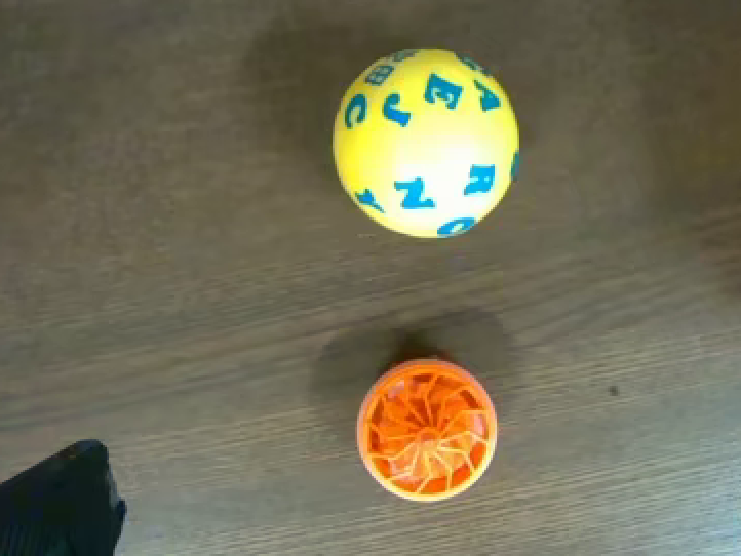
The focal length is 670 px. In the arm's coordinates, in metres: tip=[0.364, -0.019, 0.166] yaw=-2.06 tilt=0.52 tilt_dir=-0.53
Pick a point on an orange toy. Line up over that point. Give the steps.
Orange toy: at (425, 429)
Going straight down, the gripper lands at: (427, 356)
Error right in the image ~ 0.000 m
Error up in the image ~ -0.025 m
Image right, in the arm's axes = (cos(yaw), sin(yaw)) = (cos(-2.06), sin(-2.06)) = (-0.470, -0.883)
Image up, in the arm's axes = (-sin(yaw), cos(yaw)) = (0.883, -0.470)
Move = error right * image right + error up * image up = 0.000 * (-0.470, -0.883) + (-0.025) * (0.883, -0.470) = (-0.022, 0.012) m
Target = tip + move = (0.364, -0.019) + (-0.022, 0.012) = (0.342, -0.007) m
Length of the move = sqrt((-0.022)**2 + 0.012**2) = 0.025 m
Lined up already (within 0.02 m)? 0.025 >= 0.02, so no
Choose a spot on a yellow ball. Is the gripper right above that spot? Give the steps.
Yellow ball: at (425, 132)
Going straight down, the gripper lands at: (427, 356)
Error right in the image ~ -0.001 m
Error up in the image ~ 0.075 m
Image right, in the arm's axes = (cos(yaw), sin(yaw)) = (cos(-2.06), sin(-2.06)) = (-0.470, -0.883)
Image up, in the arm's axes = (-sin(yaw), cos(yaw)) = (0.883, -0.470)
Move = error right * image right + error up * image up = -0.001 * (-0.470, -0.883) + 0.075 * (0.883, -0.470) = (0.067, -0.034) m
Target = tip + move = (0.364, -0.019) + (0.067, -0.034) = (0.431, -0.053) m
Length of the move = sqrt(0.067**2 + (-0.034)**2) = 0.075 m
Lined up (within 0.02 m)? 0.075 >= 0.02, so no
